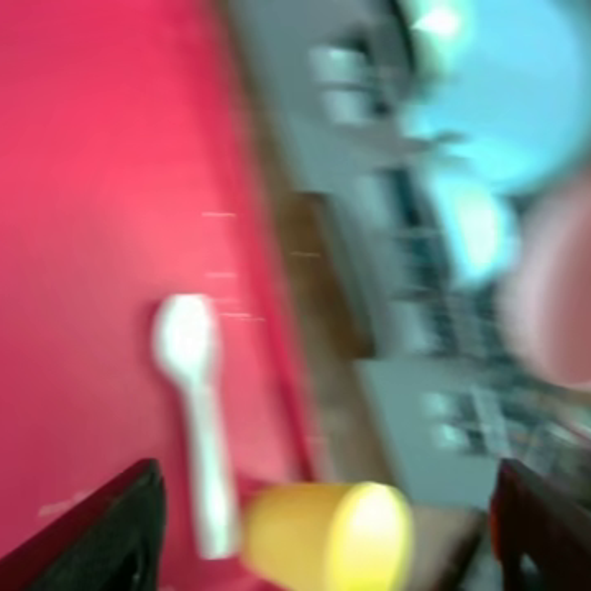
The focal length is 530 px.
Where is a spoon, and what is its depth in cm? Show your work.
Location: (186, 337)
Endpoints: (180, 294), (209, 558)
Size in the image = √((209 − 180)² + (558 − 294)²) = 266 px
True size ≈ 15.5 cm
Distance = focal length × true size / size in the image = 530 × 15.5 / 266 = 30.9 cm
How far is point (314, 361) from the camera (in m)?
0.42
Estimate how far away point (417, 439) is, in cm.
46.8
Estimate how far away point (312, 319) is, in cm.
42.0
